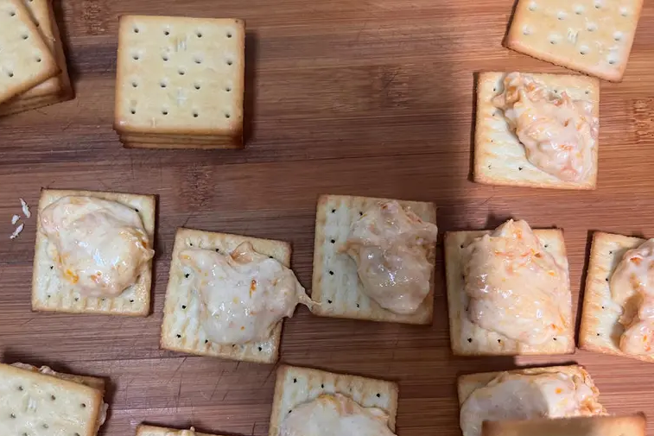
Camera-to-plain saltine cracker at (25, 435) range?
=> 28.9 centimetres.
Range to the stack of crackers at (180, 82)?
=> 30.1 centimetres.
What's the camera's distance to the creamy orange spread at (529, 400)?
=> 28.3 centimetres.
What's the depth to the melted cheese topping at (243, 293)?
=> 28.6 centimetres.
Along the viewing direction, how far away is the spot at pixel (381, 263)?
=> 28.7 centimetres.
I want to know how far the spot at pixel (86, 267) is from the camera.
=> 28.7 centimetres.
